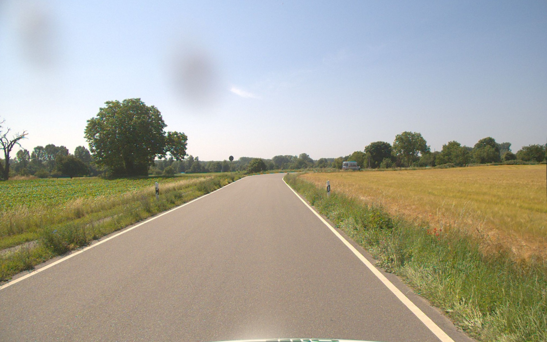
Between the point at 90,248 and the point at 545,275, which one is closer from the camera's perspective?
the point at 545,275

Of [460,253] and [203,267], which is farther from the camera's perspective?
[203,267]

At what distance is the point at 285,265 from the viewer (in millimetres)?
7431

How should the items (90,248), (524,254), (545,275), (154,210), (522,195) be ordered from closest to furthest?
(545,275) → (524,254) → (90,248) → (154,210) → (522,195)

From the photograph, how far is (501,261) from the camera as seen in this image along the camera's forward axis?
7236mm

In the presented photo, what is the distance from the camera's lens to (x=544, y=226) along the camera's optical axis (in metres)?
10.5

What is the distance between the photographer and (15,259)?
7.80 metres

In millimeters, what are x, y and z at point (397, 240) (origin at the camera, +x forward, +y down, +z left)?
(8130, 1212, -2109)

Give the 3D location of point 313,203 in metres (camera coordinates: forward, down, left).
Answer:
(20.15, 1.48, -1.56)

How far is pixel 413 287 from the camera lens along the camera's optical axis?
19.9ft

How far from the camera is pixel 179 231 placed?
38.2ft

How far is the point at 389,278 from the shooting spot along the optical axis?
660 cm

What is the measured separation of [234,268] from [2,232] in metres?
11.6

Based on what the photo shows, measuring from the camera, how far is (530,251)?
7.01 metres

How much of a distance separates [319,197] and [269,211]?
3521 millimetres

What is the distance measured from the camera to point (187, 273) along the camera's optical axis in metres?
6.90

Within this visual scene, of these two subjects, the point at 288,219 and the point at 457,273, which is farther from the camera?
the point at 288,219

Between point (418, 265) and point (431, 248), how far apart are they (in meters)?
1.06

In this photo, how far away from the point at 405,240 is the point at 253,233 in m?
4.34

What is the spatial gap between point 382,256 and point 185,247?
389cm

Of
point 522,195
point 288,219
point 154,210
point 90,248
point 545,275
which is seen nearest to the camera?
point 545,275

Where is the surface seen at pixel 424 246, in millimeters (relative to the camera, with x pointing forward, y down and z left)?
(7495, 1218, -2379)

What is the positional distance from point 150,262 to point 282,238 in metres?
3.40
